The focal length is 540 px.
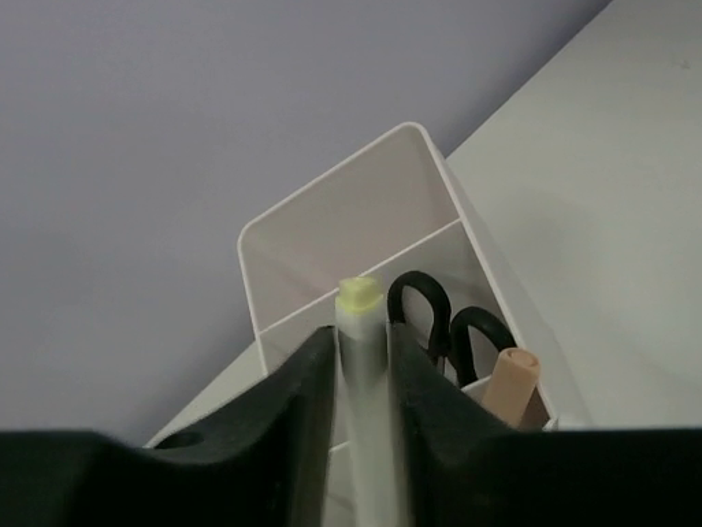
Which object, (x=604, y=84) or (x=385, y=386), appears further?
(x=604, y=84)

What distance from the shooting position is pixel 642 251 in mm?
260

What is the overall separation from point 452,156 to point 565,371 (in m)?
0.235

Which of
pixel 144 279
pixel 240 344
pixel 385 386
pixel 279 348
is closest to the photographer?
pixel 385 386

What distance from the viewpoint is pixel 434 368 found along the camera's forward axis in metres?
0.109

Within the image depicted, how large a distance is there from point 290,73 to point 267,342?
0.258m

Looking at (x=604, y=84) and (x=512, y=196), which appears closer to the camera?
(x=512, y=196)

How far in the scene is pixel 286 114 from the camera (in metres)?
0.414

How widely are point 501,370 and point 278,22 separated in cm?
32.9

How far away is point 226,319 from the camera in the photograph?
45.2 cm

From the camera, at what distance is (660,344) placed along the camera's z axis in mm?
223

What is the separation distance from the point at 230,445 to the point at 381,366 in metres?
0.074

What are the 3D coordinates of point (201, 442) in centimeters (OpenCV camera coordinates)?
(-2.0, 2.5, 7.5)

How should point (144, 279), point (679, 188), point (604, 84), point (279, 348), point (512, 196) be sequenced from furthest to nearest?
point (144, 279) → point (604, 84) → point (512, 196) → point (679, 188) → point (279, 348)

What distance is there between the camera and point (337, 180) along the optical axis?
22.4cm

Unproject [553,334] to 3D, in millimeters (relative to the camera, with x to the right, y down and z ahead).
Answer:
(100, 35, 261)

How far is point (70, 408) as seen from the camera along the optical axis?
0.430 meters

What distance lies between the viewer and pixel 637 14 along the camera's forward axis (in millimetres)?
412

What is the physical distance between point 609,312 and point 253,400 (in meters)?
0.208

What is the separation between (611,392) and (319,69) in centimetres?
30.7

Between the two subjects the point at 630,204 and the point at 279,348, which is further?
the point at 630,204

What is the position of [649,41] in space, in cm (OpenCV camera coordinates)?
(21.5, -16.0, 37.7)

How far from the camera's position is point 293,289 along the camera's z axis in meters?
0.244
